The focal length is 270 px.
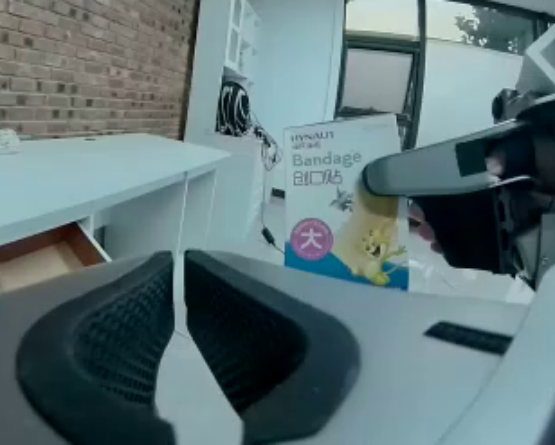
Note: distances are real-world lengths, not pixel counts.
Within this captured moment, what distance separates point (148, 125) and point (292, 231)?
1.581 m

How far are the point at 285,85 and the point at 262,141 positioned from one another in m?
1.307

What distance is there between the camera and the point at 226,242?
77.49 inches

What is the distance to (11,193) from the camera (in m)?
0.389

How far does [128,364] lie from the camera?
0.276ft

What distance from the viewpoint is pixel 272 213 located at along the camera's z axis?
268.5cm

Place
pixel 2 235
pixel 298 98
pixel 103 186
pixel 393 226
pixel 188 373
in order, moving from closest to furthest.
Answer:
pixel 393 226, pixel 2 235, pixel 103 186, pixel 188 373, pixel 298 98

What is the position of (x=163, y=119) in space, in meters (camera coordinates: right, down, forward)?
(-0.734, -0.661, 1.609)

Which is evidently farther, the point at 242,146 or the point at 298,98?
the point at 298,98

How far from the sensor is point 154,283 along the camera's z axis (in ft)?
0.308

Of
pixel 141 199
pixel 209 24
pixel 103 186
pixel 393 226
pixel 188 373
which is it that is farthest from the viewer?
pixel 209 24

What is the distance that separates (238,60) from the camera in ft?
6.164

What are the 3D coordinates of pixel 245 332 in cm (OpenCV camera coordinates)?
(-0.9, 3.6, 9.4)

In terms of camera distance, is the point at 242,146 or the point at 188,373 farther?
the point at 242,146

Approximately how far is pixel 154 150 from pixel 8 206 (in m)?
0.766

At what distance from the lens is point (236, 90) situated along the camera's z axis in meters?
1.735

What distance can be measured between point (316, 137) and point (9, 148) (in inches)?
34.83

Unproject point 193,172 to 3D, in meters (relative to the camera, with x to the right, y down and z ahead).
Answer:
(-0.307, -0.181, 0.992)

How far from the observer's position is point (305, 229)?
0.236 m

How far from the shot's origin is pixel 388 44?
9.011 ft

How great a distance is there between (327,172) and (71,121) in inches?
46.92

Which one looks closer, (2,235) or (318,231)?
(318,231)

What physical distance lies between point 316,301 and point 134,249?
136.4 cm
